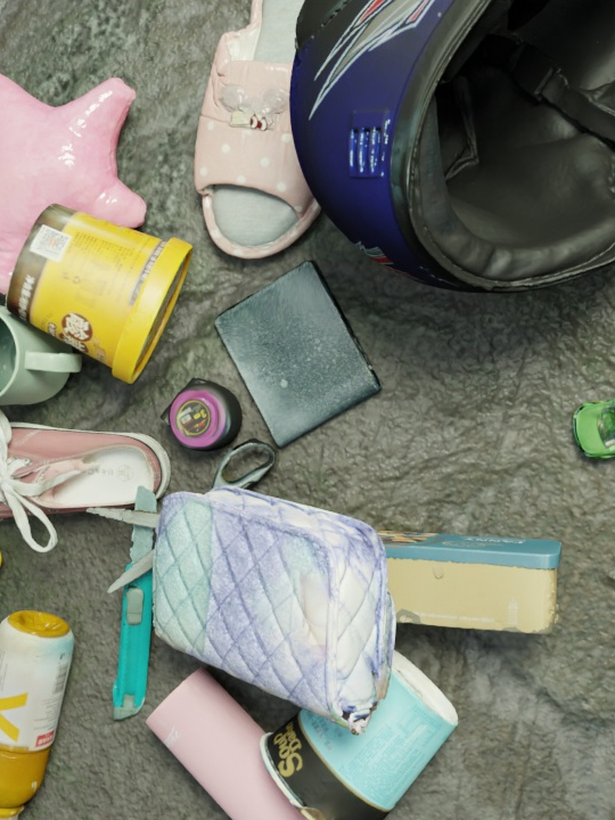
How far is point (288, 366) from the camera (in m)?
0.820
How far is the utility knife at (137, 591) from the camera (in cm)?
86.6
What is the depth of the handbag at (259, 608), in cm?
73.9
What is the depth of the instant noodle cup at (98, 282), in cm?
81.6
